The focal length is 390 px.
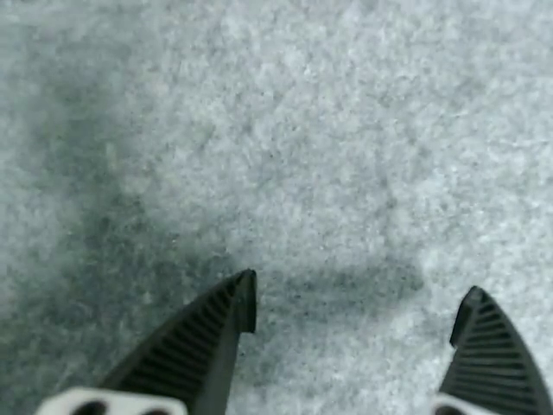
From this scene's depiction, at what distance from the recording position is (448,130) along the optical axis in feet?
0.439

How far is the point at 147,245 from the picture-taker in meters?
0.133

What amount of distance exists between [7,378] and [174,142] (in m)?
0.098

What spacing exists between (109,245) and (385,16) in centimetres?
12.6

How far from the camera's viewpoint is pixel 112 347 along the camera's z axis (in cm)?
12.9

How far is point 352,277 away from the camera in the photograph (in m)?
0.129

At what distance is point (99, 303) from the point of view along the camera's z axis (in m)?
0.131

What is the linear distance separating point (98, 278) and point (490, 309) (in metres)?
0.120

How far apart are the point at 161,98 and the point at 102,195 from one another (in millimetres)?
40

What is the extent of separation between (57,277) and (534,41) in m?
0.185

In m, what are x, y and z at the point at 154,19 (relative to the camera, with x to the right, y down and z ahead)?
(-0.049, -0.070, 0.144)

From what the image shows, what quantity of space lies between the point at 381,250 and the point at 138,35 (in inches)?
4.60

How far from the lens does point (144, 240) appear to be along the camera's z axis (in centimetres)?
13.4

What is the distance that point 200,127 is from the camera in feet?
0.452

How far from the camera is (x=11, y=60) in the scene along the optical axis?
0.146 metres

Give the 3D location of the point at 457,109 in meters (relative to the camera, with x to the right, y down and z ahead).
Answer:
(0.059, -0.034, 0.134)

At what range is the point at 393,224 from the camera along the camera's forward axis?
0.429 ft

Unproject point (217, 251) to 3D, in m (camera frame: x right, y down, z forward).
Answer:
(-0.023, 0.015, 0.132)
